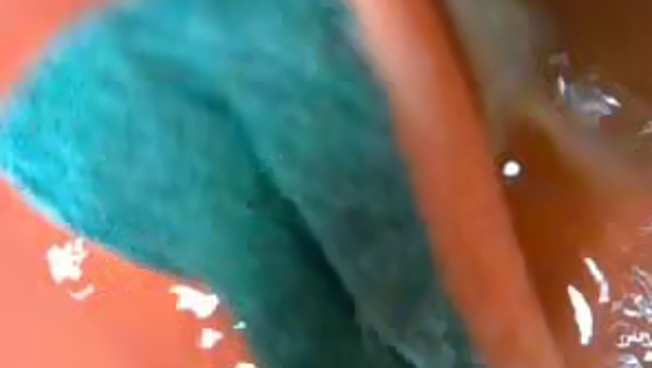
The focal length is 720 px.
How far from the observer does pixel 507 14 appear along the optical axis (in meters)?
0.09

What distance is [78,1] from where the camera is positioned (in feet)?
0.32

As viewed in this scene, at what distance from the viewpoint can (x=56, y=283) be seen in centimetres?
12.0

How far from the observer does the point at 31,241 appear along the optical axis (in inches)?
4.59

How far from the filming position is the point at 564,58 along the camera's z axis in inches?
3.56

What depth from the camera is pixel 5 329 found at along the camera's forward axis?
12.6 cm

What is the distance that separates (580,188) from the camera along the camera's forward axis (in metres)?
0.10

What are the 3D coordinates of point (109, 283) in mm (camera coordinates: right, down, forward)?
(-35, 16, 118)

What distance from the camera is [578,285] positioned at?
0.336ft

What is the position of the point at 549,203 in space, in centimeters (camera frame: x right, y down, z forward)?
(3.1, 0.3, 9.7)

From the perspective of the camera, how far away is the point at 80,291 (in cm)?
12.0

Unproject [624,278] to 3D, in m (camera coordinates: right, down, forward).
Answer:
(0.044, 0.014, 0.102)

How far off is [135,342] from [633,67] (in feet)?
0.29
